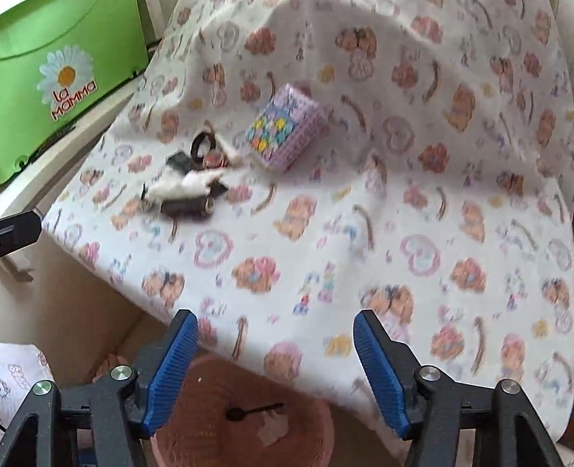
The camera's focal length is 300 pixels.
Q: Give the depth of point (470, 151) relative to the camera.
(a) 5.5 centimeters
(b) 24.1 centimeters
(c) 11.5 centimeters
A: (b)
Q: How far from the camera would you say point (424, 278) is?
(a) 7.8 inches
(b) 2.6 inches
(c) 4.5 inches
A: (a)
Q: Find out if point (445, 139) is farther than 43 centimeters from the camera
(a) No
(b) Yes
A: (a)
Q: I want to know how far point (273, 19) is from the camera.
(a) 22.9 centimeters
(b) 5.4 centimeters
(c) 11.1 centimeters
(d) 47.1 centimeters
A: (a)
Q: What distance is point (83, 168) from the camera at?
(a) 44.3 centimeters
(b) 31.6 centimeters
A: (b)
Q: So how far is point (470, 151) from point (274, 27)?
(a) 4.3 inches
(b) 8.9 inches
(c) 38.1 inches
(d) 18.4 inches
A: (b)
